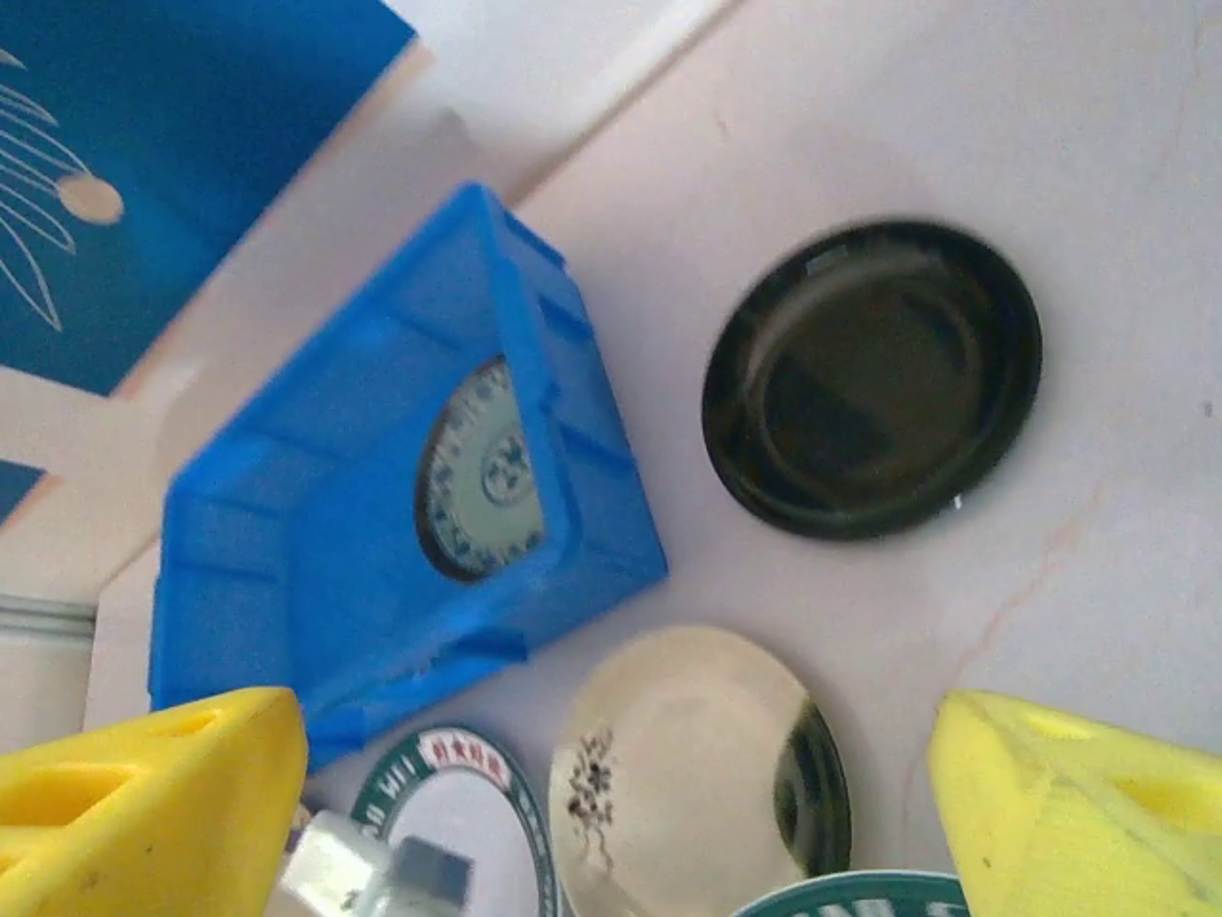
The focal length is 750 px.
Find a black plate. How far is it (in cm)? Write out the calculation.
Position in the image: (871, 381)
Edge pixels: (726, 487), (1013, 271)
Span in the image = sqrt((1013 - 726)^2 + (487 - 271)^2) = 359 px
Actual span ≈ 14.7 cm
Distance from the camera = focal length * actual span / span in the image = 750 * 14.7 / 359 = 30.7 cm
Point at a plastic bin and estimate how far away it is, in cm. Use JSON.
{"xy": [298, 581], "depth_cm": 58.5}
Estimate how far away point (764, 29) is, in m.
0.45
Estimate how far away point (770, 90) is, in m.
0.43
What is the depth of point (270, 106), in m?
0.46
